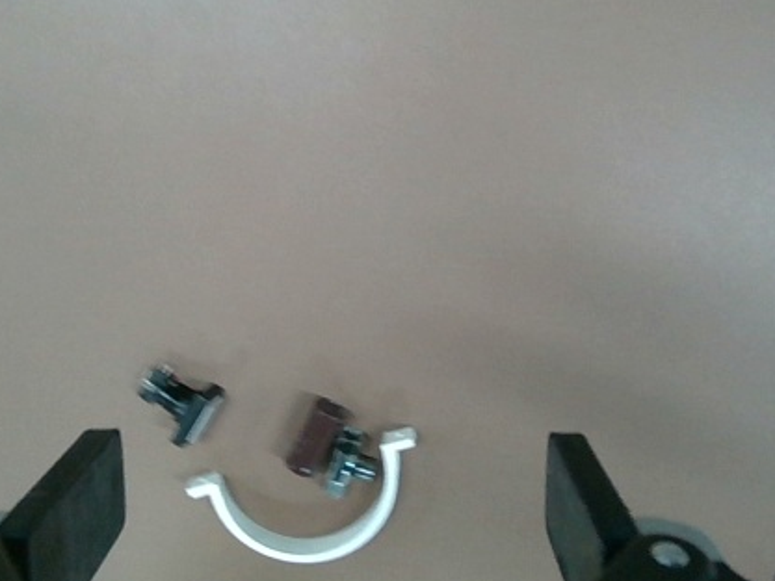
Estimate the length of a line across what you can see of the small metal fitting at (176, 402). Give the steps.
Physical size ≈ 6.8 cm
Edges: (141, 380), (208, 423)
Size in pixels = √((208 − 141)² + (423 − 380)²) = 80 px
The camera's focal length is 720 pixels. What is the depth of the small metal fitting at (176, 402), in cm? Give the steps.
Depth = focal length × physical size / size in pixels = 720 × 6.8 / 80 = 61.2 cm
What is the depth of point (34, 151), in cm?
60.0
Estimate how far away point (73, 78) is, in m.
0.592
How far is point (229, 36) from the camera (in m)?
0.584
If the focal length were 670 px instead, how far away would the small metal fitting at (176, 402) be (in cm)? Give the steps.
Depth = focal length × physical size / size in pixels = 670 × 6.8 / 80 = 57.0 cm
